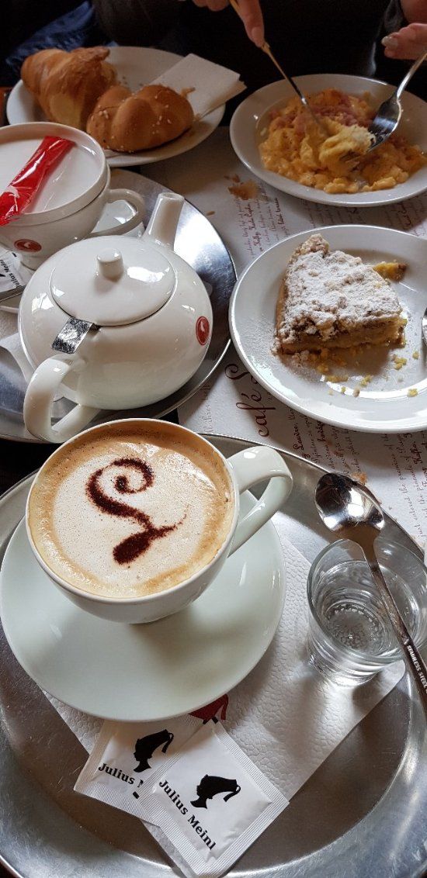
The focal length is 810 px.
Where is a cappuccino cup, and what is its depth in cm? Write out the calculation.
Location: (144, 516)
Endpoints: (31, 545), (289, 477)
Apparent span = sqrt((289 - 31)^2 + (545 - 477)^2) = 267 px
Physical span ≈ 11.7 cm
Distance from the camera = focal length * physical span / apparent span = 810 * 11.7 / 267 = 35.5 cm
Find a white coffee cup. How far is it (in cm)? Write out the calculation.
Location: (234, 540)
Endpoints: (73, 600), (284, 461)
Apparent span = sqrt((284 - 73)^2 + (600 - 461)^2) = 253 px
Physical span ≈ 11.2 cm
Distance from the camera = focal length * physical span / apparent span = 810 * 11.2 / 253 = 35.9 cm
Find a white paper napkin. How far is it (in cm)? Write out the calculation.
Location: (282, 697)
Endpoints: (87, 750), (400, 663)
Apparent span = sqrt((400 - 87)^2 + (750 - 663)^2) = 325 px
Physical span ≈ 15.0 cm
Distance from the camera = focal length * physical span / apparent span = 810 * 15.0 / 325 = 37.4 cm
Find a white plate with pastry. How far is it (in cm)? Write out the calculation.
Location: (126, 119)
Endpoints: (18, 82), (220, 121)
Apparent span = sqrt((220 - 18)^2 + (121 - 82)^2) = 206 px
Physical span ≈ 17.1 cm
Distance from the camera = focal length * physical span / apparent span = 810 * 17.1 / 206 = 67.2 cm
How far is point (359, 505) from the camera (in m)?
0.419
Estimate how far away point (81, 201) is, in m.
0.500
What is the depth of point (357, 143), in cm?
63.4
